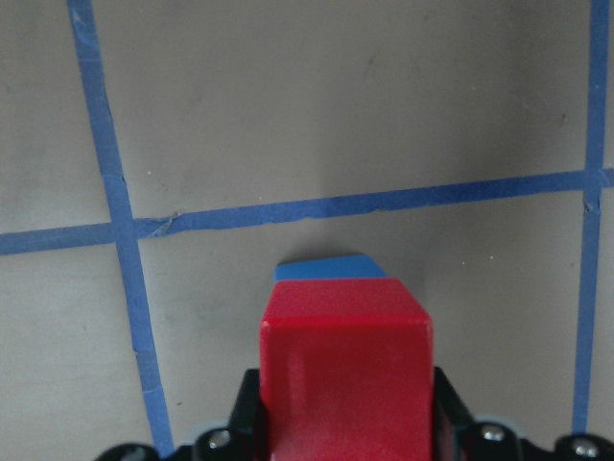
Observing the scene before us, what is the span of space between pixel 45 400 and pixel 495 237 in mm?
243

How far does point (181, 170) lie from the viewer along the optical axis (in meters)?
0.206

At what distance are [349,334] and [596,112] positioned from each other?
18.2cm

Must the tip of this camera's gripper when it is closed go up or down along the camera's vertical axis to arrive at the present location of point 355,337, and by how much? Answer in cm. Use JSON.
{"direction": "up", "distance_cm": 2.6}

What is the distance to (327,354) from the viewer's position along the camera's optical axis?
13.3cm

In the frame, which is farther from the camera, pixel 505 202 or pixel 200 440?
pixel 505 202

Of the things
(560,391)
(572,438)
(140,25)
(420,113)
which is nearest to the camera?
(572,438)

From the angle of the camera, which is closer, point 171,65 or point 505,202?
point 171,65

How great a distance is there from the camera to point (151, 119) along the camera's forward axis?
200mm

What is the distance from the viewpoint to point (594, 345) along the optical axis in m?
0.251

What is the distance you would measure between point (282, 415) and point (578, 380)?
8.10 inches

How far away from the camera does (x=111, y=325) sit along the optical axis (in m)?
0.219

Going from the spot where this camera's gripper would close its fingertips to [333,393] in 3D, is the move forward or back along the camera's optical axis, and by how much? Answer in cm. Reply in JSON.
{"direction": "back", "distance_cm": 2.6}

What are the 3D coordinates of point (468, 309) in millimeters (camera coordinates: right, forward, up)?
(85, 238, -42)

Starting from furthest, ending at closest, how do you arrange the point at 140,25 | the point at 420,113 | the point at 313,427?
1. the point at 420,113
2. the point at 140,25
3. the point at 313,427

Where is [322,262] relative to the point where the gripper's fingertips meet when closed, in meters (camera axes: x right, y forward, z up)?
(-0.005, 0.058, 0.042)

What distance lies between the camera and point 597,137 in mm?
224

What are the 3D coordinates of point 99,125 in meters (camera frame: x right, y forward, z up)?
(-0.093, 0.198, 0.047)

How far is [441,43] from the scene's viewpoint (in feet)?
0.677

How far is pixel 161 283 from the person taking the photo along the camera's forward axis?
0.217 metres

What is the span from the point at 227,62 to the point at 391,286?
0.121 metres

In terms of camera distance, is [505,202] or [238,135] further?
[505,202]

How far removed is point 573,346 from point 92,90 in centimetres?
27.9

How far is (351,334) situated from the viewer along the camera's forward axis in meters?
0.133

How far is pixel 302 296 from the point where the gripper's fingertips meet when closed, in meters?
0.037

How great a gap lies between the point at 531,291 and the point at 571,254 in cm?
2.8

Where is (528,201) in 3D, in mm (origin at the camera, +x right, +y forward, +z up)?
(112, 228, 15)
